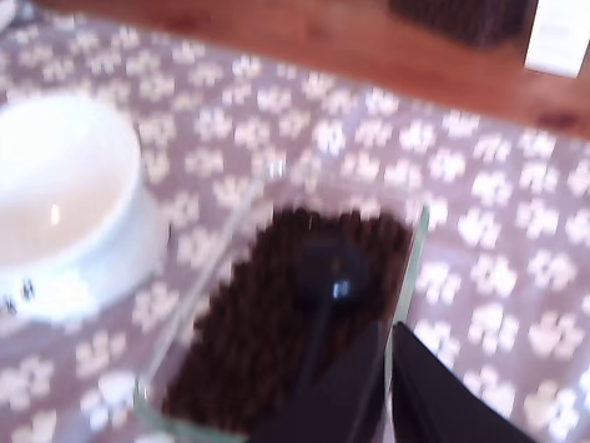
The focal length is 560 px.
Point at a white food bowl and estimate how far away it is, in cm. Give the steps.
Pixel: (69, 227)
Edges: (68, 93), (71, 316)
Size in the image = √((71 - 68)² + (316 - 93)²) = 223 px
True size ≈ 14.5 cm
Distance = focal length × true size / size in the image = 560 × 14.5 / 223 = 36.4 cm
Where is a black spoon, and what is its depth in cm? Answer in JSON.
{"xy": [333, 268], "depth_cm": 31.7}
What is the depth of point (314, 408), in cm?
9.0
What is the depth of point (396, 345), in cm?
11.5
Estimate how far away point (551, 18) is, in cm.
52.8
